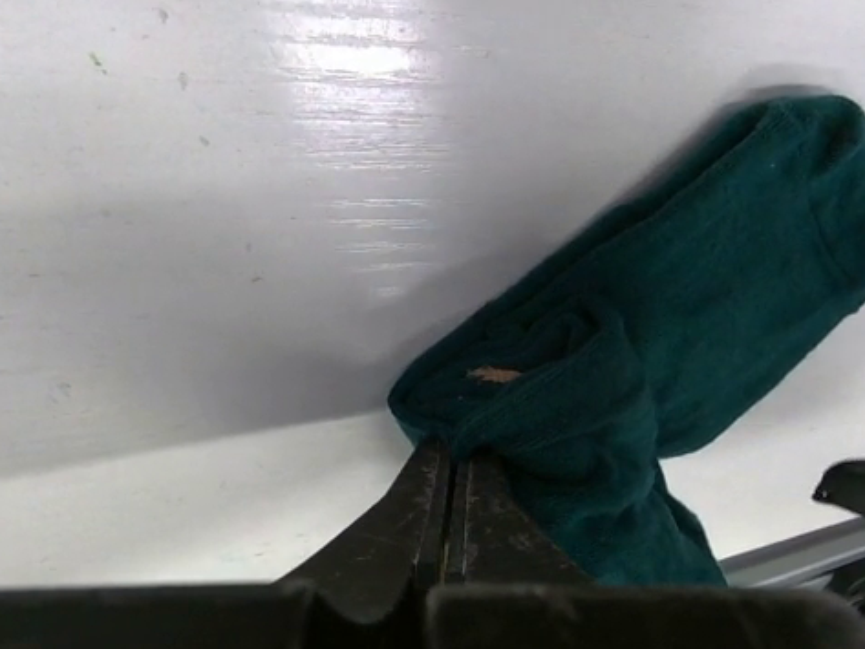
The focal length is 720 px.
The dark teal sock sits 0.135 m from the camera.
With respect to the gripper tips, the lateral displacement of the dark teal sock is 0.024 m to the right.
